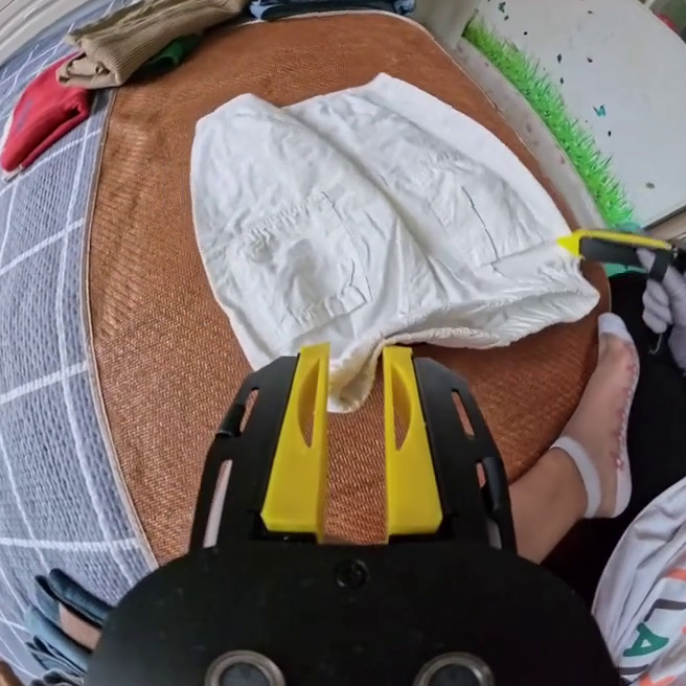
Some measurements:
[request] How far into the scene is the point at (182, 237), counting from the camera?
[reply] It's roughly 42.0 centimeters from the lens.
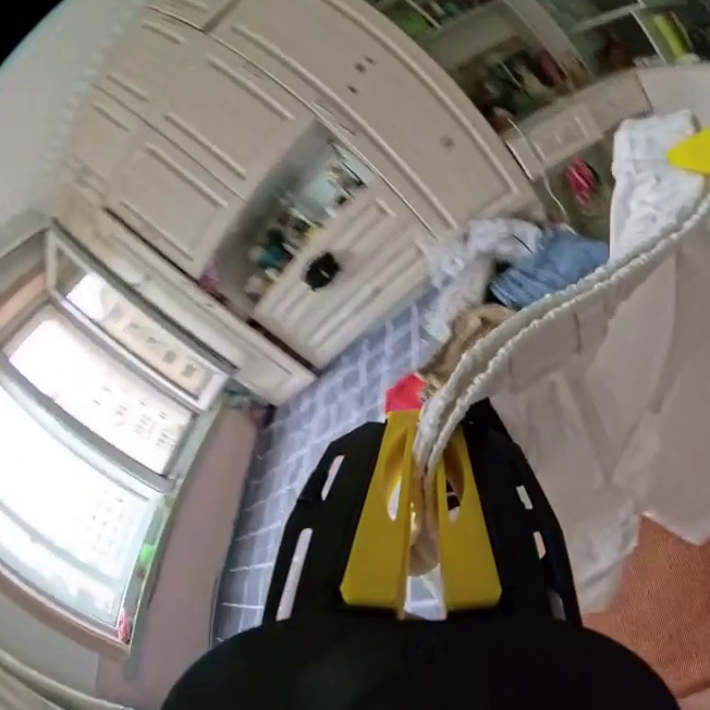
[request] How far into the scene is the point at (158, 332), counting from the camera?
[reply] It's roughly 262.0 centimeters from the lens.
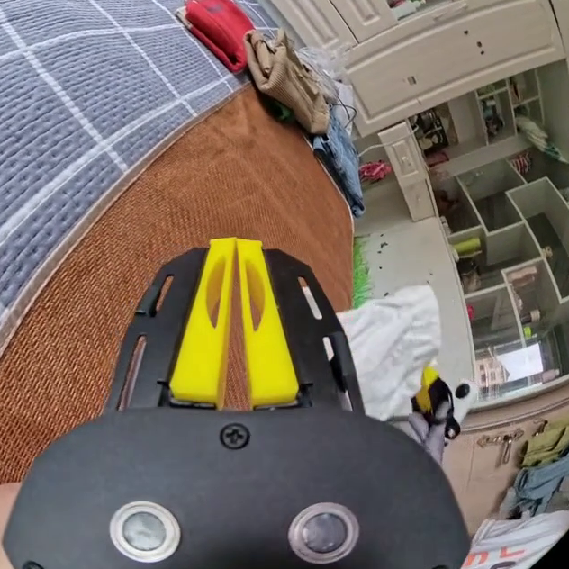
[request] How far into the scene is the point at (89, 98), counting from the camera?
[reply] It's roughly 26.2 centimeters from the lens.
